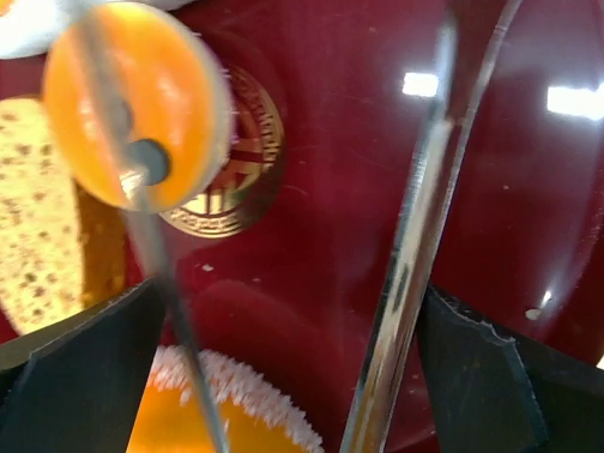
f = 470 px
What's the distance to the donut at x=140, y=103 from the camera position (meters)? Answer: Approximately 0.15 m.
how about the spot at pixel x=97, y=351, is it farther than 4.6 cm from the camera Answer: Yes.
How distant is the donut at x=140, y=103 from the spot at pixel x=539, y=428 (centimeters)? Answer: Approximately 14 cm.
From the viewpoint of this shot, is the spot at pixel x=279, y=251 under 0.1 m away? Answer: No.
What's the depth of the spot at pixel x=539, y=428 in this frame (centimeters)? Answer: Approximately 7 cm.
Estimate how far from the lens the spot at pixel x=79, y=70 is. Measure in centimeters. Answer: Approximately 16 cm.
